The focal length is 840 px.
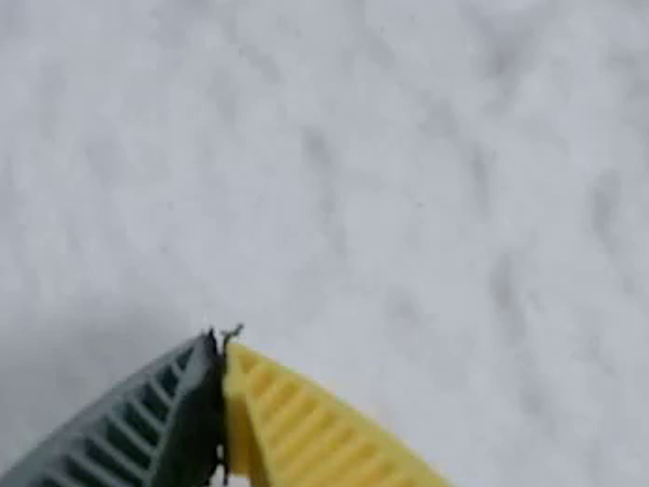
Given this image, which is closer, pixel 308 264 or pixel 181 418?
pixel 181 418

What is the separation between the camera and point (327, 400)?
0.114 meters

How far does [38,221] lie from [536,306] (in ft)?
0.285

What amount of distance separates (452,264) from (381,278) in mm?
12

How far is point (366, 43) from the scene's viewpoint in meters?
0.148

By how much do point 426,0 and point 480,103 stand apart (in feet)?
0.068

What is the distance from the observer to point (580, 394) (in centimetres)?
13.9

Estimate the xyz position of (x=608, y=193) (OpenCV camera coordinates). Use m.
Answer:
(0.047, -0.008, 0.143)

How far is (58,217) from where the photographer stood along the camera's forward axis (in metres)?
0.147

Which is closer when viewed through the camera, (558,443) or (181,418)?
(181,418)

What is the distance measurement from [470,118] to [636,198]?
30 millimetres

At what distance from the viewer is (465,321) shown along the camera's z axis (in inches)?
5.56

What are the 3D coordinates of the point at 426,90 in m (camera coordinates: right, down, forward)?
(0.018, -0.027, 0.147)

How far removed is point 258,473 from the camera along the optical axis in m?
0.107

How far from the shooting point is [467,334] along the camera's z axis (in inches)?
5.55

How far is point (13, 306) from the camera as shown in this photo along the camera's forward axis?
14.5 centimetres

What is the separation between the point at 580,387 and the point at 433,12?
6.8 cm

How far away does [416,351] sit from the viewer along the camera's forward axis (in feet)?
0.463

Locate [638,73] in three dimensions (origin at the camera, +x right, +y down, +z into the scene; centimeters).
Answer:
(5.3, -2.9, 14.6)

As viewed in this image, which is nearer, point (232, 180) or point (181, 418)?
point (181, 418)

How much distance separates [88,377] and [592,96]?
98mm
